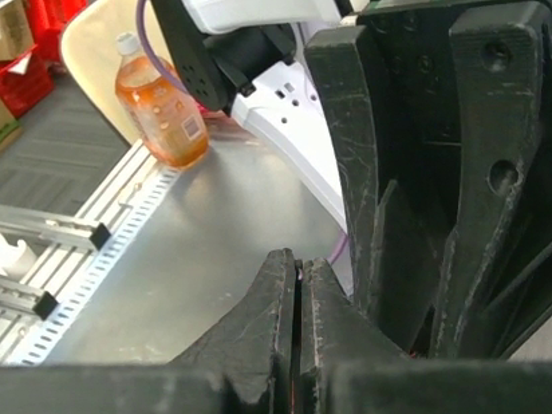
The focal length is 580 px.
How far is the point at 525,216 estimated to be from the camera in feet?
0.58

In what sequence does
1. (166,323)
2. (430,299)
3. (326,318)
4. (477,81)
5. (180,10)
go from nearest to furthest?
(326,318) → (477,81) → (430,299) → (180,10) → (166,323)

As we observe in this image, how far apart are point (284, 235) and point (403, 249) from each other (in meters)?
0.54

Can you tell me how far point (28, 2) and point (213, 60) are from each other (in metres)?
2.76

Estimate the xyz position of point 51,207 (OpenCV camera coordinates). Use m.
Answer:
(-0.854, 0.000, 2.272)

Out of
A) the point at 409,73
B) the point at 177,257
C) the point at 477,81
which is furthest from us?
the point at 177,257

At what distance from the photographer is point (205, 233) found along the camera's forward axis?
0.77 meters

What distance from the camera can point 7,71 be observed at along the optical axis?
9.014 feet

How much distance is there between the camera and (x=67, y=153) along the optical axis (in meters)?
2.51

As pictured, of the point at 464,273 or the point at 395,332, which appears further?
the point at 395,332

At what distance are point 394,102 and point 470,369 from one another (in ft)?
0.50

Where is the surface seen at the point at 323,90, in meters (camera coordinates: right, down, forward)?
(0.015, -0.037, 0.183)

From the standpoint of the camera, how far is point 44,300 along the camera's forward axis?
73.8cm

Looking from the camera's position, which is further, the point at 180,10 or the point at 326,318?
the point at 180,10

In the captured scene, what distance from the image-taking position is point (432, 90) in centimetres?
17.3

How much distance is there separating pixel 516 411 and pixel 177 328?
0.66m

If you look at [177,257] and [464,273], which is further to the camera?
[177,257]

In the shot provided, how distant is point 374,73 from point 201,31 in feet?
1.01

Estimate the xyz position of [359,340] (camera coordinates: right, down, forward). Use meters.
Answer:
(0.013, 0.021, 0.089)

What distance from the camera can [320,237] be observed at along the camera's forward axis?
2.327 feet

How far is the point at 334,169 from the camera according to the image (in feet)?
1.54

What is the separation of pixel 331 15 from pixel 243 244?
0.45m

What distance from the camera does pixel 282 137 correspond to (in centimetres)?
47.4
